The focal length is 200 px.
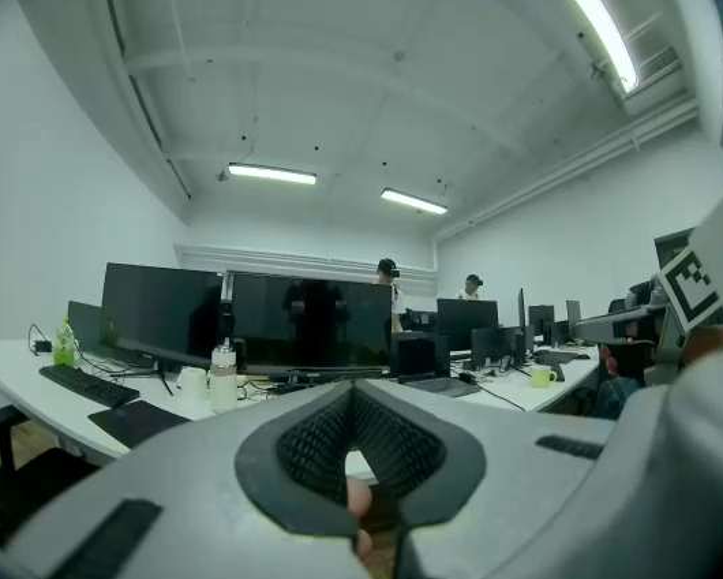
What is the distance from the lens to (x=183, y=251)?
9.758 ft

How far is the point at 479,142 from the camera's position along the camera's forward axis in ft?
7.75

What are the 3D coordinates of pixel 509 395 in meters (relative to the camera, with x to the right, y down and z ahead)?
(0.615, 0.440, 0.712)

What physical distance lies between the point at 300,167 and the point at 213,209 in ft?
6.54

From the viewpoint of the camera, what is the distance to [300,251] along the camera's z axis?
379.2 centimetres

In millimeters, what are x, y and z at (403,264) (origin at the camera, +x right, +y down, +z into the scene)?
(917, -552, 4469)

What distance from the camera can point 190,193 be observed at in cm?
307.1

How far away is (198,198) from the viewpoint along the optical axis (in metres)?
3.18

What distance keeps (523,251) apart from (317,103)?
143.44 inches

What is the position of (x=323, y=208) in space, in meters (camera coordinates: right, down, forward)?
(-0.756, -1.662, 3.967)

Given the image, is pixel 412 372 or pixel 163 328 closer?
pixel 163 328

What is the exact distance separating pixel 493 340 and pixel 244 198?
442.9 cm

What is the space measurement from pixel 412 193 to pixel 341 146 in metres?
1.67

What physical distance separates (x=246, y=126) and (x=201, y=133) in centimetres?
73.5

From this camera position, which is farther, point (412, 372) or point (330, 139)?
point (330, 139)

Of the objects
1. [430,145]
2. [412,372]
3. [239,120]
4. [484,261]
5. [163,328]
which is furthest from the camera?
[484,261]

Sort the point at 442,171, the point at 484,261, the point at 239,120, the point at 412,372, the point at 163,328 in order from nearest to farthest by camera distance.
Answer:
the point at 163,328
the point at 412,372
the point at 239,120
the point at 442,171
the point at 484,261

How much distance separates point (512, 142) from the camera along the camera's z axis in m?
2.18

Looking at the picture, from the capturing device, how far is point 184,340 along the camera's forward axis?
607mm

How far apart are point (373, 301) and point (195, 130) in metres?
3.47

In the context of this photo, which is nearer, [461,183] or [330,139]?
[330,139]

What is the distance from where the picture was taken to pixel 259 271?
11.753ft

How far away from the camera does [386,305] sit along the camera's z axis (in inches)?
32.63
